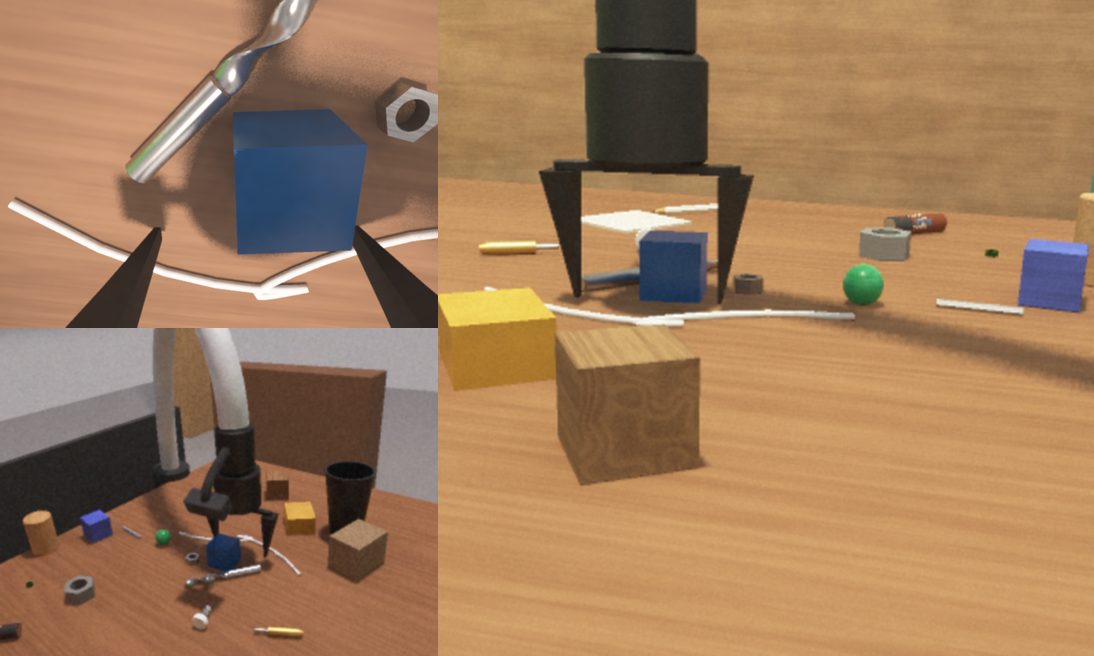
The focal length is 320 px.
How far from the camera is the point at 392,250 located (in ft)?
0.508

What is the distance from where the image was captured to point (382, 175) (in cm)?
13.8

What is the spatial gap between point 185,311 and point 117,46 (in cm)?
13.8

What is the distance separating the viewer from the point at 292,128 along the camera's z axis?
0.350ft

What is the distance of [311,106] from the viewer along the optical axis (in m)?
0.126

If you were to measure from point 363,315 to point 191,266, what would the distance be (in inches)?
3.99

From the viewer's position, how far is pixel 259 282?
0.166 m

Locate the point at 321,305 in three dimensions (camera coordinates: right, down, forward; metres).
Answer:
(0.057, 0.078, 0.172)

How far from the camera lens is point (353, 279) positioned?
0.164m

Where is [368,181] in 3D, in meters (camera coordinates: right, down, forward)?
(0.067, 0.008, 0.139)

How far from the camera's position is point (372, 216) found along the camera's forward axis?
0.147m

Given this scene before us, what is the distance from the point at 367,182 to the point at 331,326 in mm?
93

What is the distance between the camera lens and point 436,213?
0.475 feet

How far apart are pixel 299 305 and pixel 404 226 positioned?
7.0 centimetres

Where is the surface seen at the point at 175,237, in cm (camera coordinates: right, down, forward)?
(-2.1, 3.5, 15.5)

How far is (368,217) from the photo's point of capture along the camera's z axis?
147mm
